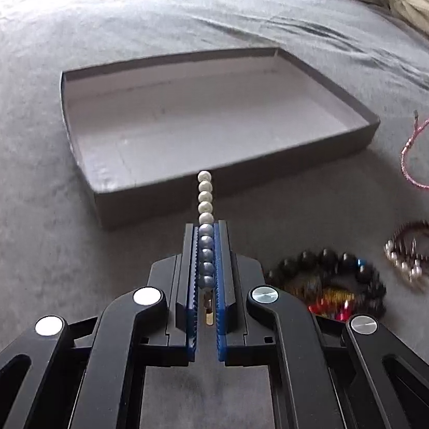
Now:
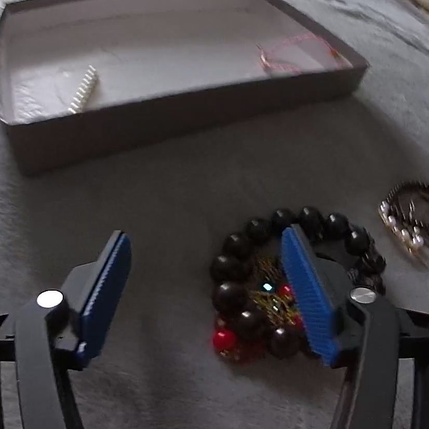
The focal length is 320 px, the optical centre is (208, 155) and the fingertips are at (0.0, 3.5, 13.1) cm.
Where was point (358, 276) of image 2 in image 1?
[364, 301]
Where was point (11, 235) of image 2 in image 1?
[97, 275]
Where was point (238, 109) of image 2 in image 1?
[272, 171]
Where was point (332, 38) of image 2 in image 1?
[348, 97]
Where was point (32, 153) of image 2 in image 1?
[112, 212]
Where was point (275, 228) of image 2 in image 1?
[301, 265]
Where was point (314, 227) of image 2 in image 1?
[331, 264]
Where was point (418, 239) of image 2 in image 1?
[417, 269]
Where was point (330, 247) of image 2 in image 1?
[343, 279]
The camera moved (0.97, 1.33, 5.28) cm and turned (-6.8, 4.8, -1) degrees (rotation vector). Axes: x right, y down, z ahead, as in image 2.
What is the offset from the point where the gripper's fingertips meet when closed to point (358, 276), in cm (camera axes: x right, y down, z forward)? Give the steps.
In image 1: (364, 301)
Lens distortion: too large to triangulate
Depth ~ 13.6 cm
Right of the camera ~ 7.4 cm
Down from the camera ~ 5.9 cm
From the fingertips = (right, down, depth) - fingertips = (7.4, 5.9, 13.6) - (0.0, 3.5, 13.1) = (7.4, 2.4, 0.5) cm
Is that point where the fingertips would close? no
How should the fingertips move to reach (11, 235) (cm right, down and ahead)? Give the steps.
In image 1: (97, 275)
Lens distortion: too large to triangulate
Depth ~ 12.8 cm
Right of the camera ~ -9.4 cm
Down from the camera ~ 3.8 cm
From the fingertips = (right, down, depth) - fingertips = (-9.4, 3.8, 12.8) - (0.0, 3.5, 13.1) = (-9.4, 0.3, -0.3) cm
Is that point where the fingertips would close? no
